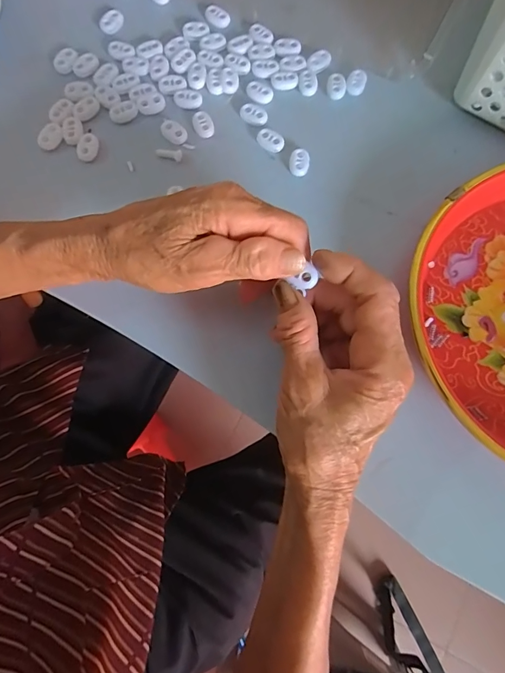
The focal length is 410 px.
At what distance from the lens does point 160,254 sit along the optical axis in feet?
0.683

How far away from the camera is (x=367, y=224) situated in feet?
1.015

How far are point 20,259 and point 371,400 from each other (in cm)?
20.7

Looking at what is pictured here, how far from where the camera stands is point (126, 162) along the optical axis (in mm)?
314

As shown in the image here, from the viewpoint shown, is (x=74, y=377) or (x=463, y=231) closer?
(x=463, y=231)

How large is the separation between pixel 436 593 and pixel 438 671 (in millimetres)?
156

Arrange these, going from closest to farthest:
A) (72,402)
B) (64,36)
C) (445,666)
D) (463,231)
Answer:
(463,231) → (64,36) → (72,402) → (445,666)

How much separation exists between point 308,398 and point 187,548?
298 mm

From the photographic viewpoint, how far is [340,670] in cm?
59.6

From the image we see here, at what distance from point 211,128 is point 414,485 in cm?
29.7

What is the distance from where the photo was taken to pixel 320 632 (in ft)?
0.714

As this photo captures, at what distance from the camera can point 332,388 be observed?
21.3 centimetres

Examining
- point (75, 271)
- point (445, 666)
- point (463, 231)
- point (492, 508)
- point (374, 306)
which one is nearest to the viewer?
point (374, 306)

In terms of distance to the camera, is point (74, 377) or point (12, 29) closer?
point (12, 29)

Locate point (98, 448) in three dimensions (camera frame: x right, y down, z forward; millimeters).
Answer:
(-167, 122, 443)

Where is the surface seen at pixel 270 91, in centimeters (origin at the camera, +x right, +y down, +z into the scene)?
(1.5, -19.6, 32.5)

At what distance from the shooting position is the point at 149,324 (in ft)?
0.964

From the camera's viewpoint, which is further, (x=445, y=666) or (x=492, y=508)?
(x=445, y=666)

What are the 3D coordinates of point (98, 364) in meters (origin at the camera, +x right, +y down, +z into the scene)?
(-0.181, 0.033, 0.478)

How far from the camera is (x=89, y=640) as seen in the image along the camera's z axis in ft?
1.038

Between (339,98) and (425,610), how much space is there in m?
1.073

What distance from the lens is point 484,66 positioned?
0.284 meters

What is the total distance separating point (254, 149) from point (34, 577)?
1.130 feet
